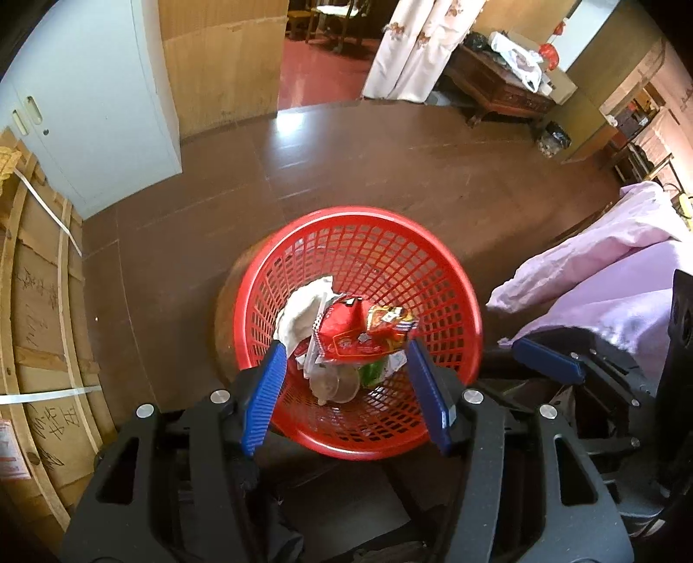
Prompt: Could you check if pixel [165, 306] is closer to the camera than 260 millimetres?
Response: no

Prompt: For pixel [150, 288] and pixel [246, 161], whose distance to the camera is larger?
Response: pixel [246, 161]

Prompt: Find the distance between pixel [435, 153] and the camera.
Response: 1173 millimetres

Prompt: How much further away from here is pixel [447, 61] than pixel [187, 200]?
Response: 394 millimetres

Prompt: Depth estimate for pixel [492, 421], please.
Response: 58 millimetres

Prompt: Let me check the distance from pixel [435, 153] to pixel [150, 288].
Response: 1325 millimetres

